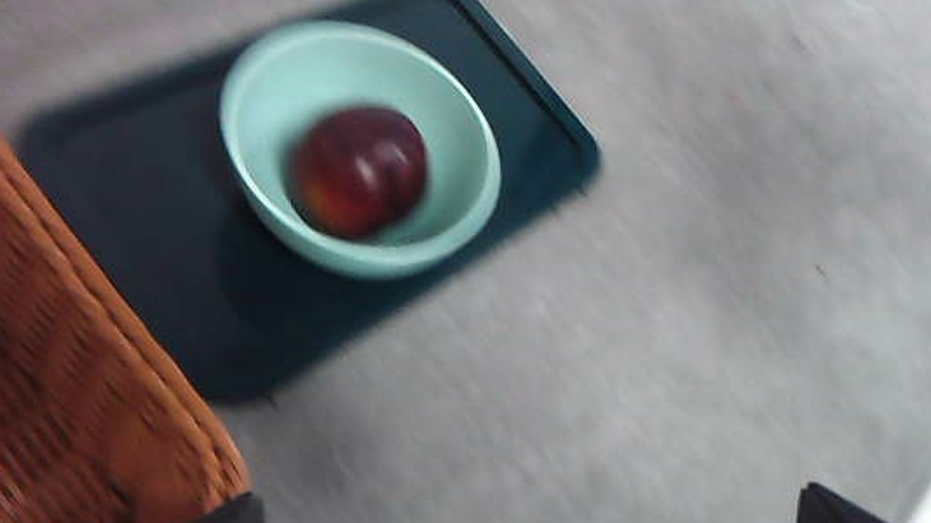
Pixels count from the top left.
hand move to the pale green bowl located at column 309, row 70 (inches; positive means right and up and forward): (-4.3, +2.0, +11.6)
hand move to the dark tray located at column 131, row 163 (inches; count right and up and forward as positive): (-7.5, +0.4, +10.6)
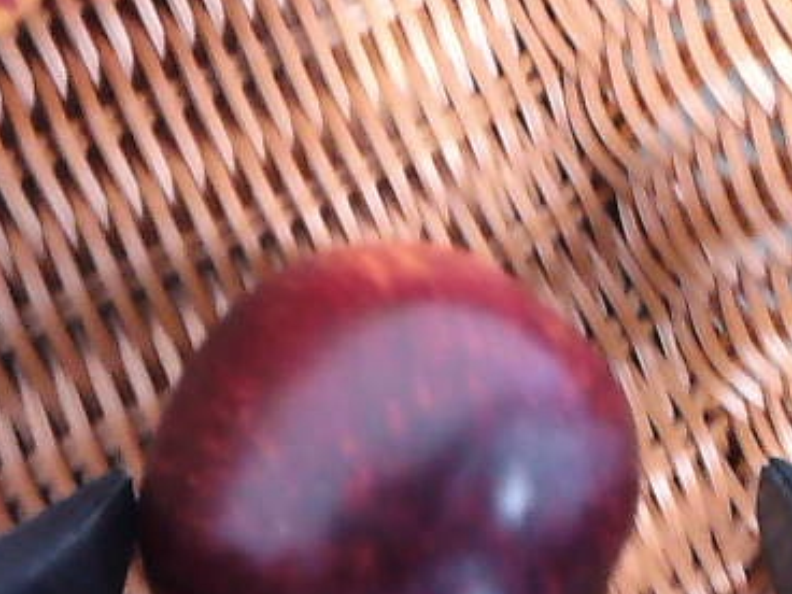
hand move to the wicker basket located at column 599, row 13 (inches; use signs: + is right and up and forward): (+0.9, +2.1, +2.2)
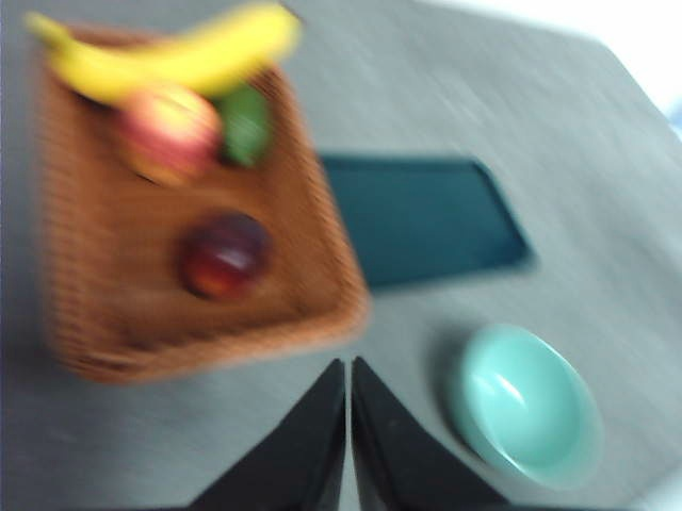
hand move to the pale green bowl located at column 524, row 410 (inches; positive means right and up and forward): (+6.2, -8.4, +10.1)
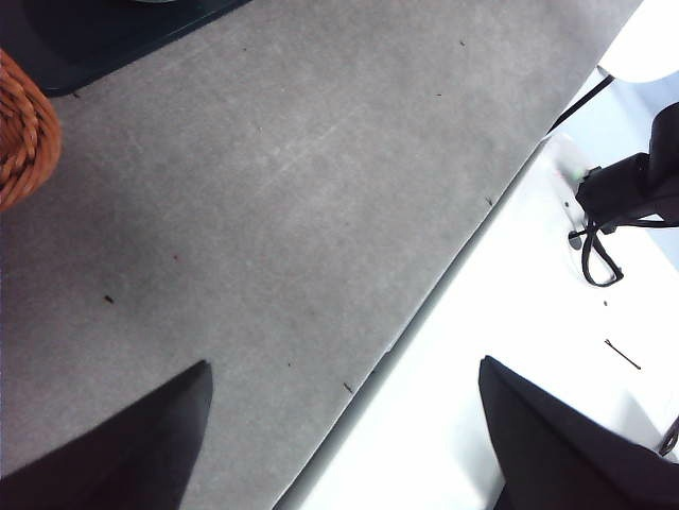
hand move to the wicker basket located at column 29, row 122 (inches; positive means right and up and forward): (-5.5, +2.0, +4.5)
